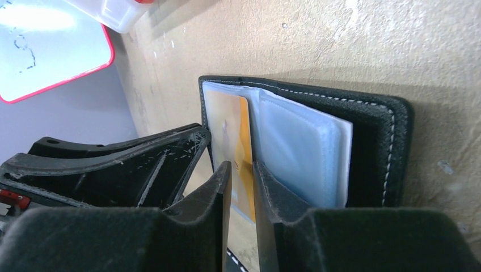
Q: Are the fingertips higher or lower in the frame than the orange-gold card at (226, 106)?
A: lower
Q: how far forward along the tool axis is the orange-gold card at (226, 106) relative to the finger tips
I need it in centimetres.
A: 3.1 centimetres
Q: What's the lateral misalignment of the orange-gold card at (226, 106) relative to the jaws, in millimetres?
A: left 10 millimetres
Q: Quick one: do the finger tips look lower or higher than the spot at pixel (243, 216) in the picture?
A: higher
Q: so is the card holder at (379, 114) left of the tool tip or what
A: nope
